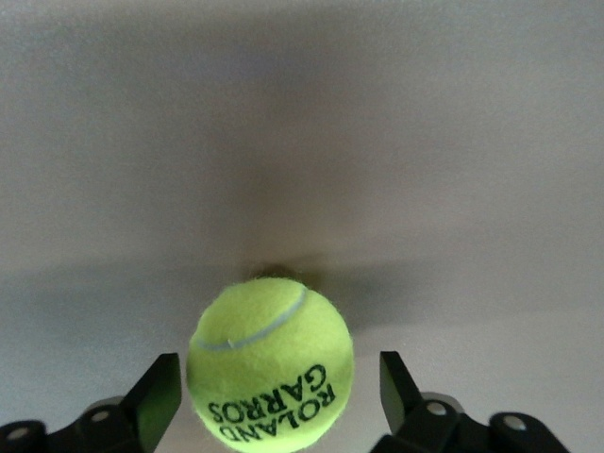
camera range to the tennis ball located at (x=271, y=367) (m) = 0.114
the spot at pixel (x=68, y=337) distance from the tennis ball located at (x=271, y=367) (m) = 0.135
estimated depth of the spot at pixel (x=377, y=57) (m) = 0.117
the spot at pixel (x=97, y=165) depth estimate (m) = 0.138
